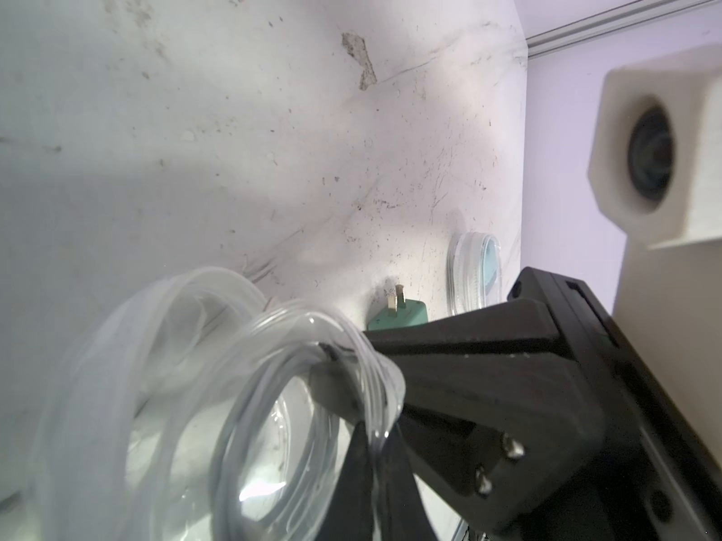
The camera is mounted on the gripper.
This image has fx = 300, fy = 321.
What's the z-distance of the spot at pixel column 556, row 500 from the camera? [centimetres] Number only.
8.7

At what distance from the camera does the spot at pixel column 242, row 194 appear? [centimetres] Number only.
12.8

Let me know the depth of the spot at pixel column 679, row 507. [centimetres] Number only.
6.5

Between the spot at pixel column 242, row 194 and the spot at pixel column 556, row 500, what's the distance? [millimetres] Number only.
147

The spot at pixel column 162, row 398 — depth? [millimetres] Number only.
109

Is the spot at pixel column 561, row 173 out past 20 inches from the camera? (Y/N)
Y.

